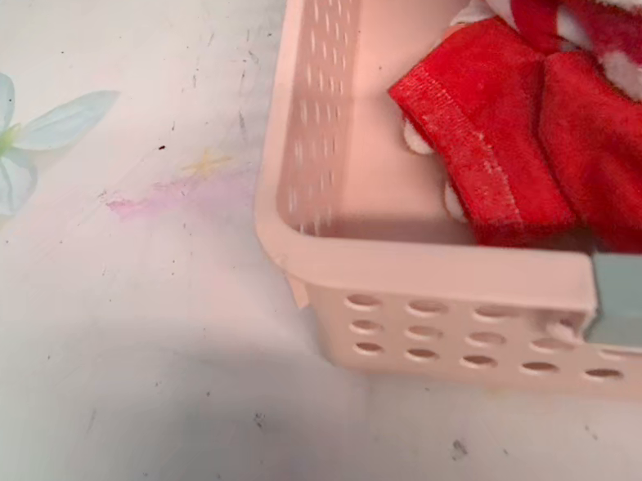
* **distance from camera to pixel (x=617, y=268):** 11.1 cm.
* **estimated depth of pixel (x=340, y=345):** 16.8 cm.
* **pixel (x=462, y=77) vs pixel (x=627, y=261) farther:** Pixel (x=462, y=77).
